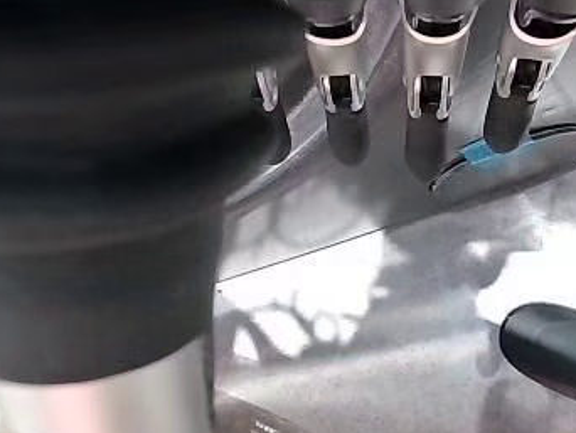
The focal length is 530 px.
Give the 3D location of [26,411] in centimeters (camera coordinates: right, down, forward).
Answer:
(-3.2, 2.4, 6.7)

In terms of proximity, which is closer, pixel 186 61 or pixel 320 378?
pixel 186 61

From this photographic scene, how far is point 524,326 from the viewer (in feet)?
1.535

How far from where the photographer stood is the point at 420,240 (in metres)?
0.541

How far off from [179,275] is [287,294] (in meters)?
0.521

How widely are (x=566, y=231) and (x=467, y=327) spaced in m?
0.135

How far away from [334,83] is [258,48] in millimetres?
101

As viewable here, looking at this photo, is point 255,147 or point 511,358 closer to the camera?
point 255,147

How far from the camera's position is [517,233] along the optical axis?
0.510m

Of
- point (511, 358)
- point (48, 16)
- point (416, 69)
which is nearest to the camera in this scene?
point (48, 16)

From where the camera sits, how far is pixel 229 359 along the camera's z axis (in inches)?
23.19

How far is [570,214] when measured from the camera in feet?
1.628

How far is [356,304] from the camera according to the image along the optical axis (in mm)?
551

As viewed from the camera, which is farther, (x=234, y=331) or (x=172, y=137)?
(x=234, y=331)

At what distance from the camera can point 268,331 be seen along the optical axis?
22.79 inches

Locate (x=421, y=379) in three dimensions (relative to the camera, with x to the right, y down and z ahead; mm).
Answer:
(135, 165, 512)

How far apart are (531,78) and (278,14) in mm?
102

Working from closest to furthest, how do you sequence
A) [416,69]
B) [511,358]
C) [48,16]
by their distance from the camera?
[48,16] < [416,69] < [511,358]

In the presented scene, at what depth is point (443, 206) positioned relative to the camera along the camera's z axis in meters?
0.506

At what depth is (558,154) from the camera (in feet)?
1.482

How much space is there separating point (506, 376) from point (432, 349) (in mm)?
77

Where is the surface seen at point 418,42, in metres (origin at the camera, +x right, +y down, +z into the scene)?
(0.034, -0.044, 0.140)

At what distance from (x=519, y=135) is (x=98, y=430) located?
0.479 ft
